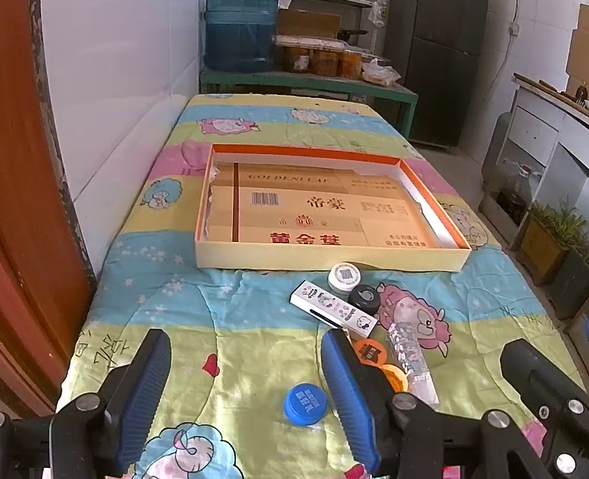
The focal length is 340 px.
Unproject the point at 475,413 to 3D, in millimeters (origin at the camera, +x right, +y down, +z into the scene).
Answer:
(156, 141, 224)

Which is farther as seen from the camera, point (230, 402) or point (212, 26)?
point (212, 26)

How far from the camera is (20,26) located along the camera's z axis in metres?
0.128

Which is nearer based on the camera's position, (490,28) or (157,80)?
(157,80)

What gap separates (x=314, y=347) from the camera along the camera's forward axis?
10.43 inches

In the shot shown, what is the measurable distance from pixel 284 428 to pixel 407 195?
38.2cm

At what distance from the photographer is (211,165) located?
1.451ft

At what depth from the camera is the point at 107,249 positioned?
0.319m

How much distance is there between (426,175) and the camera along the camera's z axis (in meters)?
0.576

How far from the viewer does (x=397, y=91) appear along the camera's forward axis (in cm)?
114.9

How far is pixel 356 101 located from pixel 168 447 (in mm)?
2291

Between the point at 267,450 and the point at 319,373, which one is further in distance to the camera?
the point at 319,373

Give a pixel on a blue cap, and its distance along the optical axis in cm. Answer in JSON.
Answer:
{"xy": [304, 403], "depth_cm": 21.2}

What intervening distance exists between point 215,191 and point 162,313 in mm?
189

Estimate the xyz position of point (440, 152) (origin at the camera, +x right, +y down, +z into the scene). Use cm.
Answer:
(108.7, -63.5, 226.7)

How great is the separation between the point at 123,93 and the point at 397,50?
215.7 centimetres

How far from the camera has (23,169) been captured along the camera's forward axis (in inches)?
6.60

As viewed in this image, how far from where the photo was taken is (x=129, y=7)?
0.304 m
